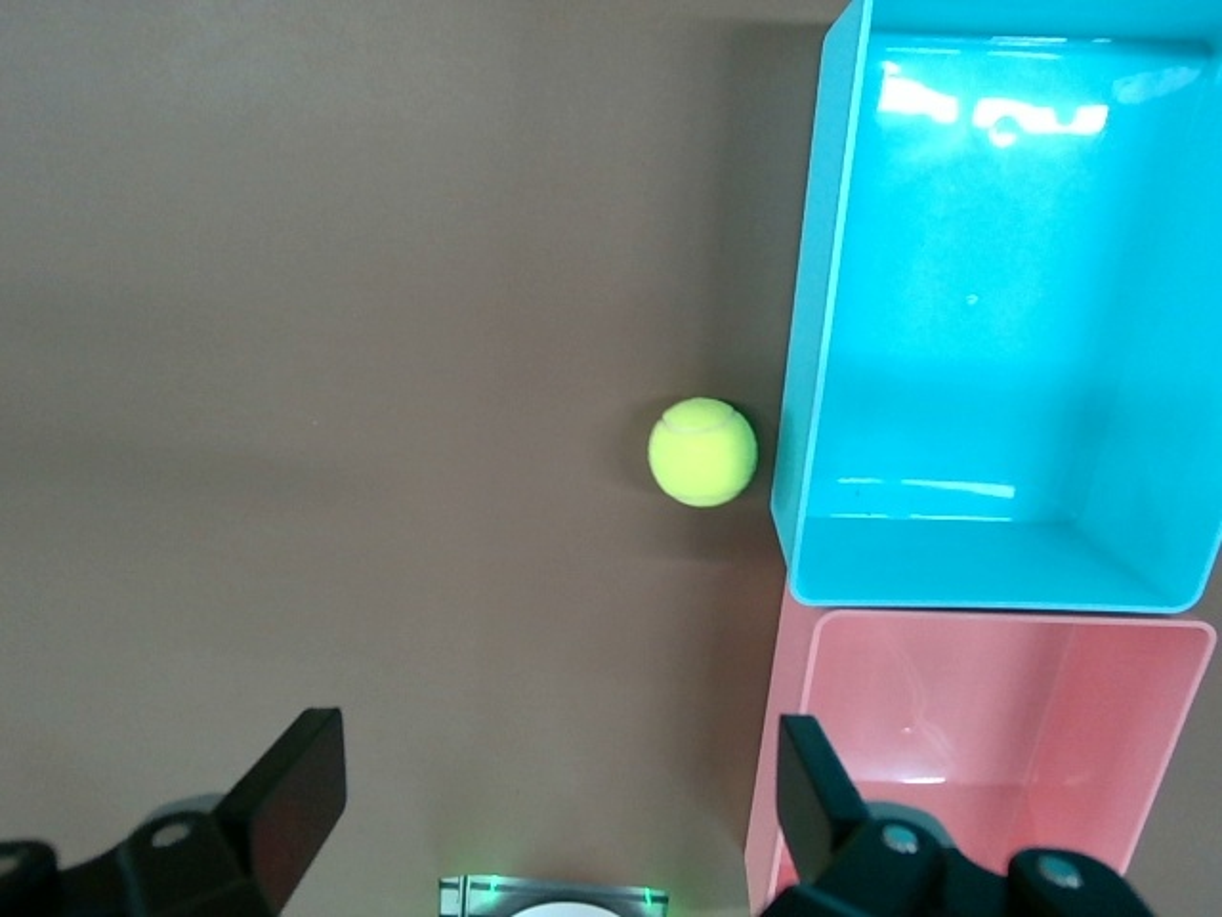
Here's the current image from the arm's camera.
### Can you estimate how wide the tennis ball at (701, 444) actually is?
I'd put it at 6.7 cm.

